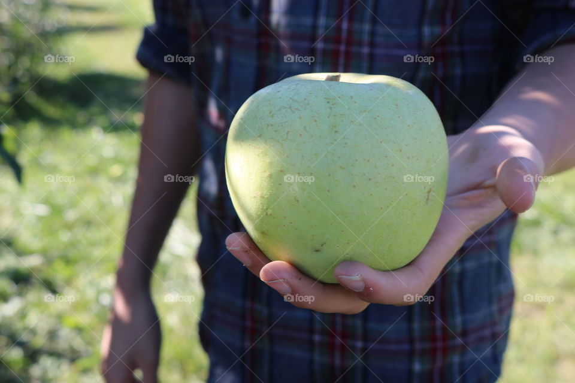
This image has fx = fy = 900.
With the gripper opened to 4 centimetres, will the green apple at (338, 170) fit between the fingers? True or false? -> False
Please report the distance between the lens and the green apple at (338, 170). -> Around 39.0 centimetres
